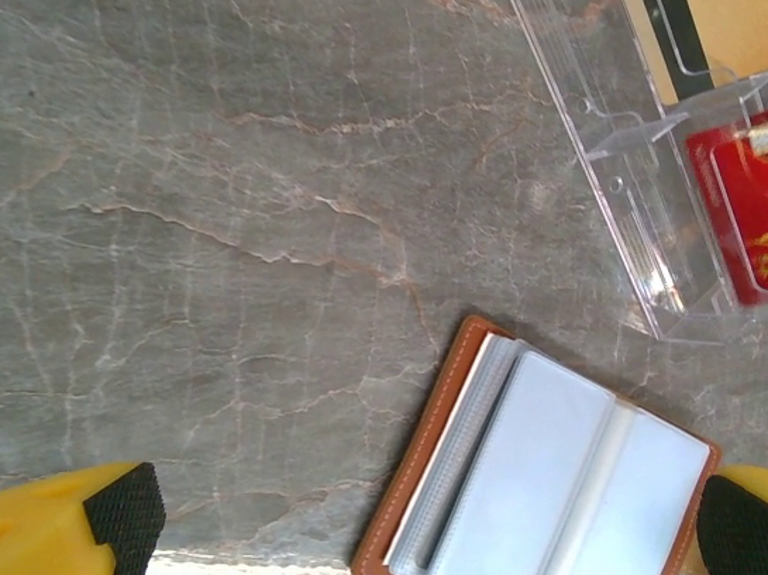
- Specify the displacement of the fingertips to the dark strip at <694, 79>, resolved along the gripper's left-right, up-down and forward-back axes. No need to be exact.
- right: 98 millimetres; up: 51 millimetres; forward: 152 millimetres
